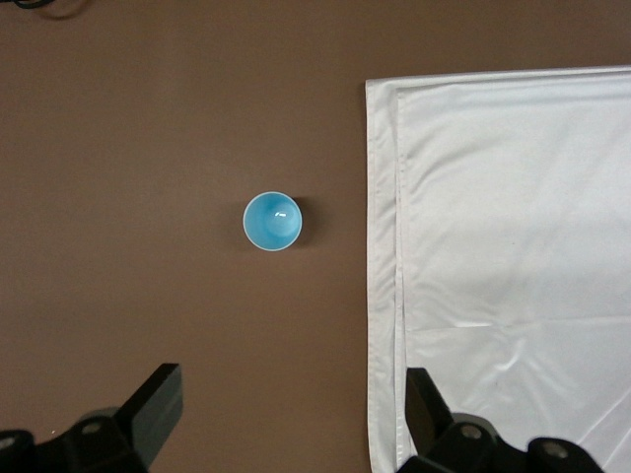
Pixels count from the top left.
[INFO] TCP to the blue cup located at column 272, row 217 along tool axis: 41.6 cm
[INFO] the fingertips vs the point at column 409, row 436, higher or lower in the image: Higher
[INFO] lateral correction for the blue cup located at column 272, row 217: Left
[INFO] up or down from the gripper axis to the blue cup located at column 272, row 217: Up
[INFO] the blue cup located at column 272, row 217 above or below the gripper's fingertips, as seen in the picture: Above
